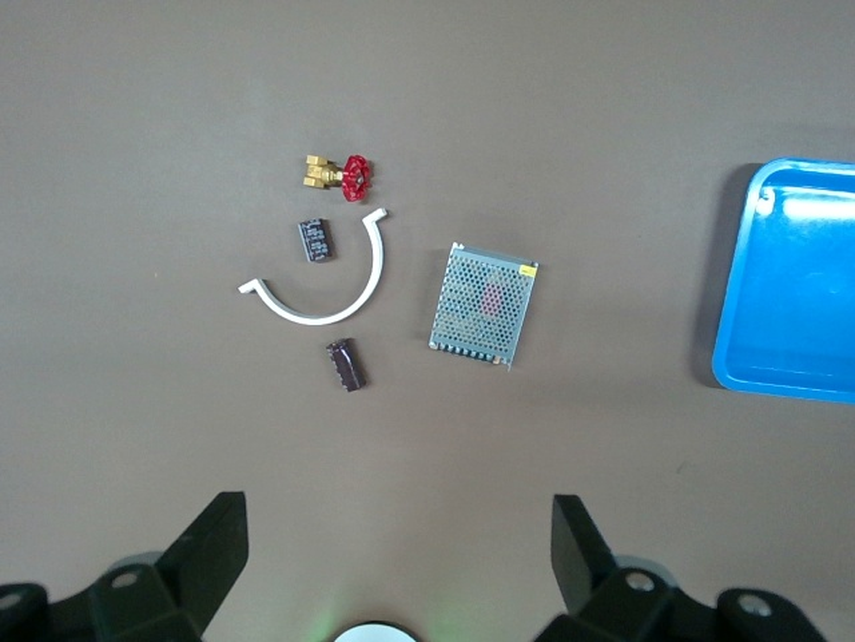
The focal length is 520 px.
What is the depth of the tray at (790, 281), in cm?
58.6
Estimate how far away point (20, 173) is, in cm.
62.5
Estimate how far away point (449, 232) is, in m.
0.614
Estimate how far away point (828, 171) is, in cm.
55.2
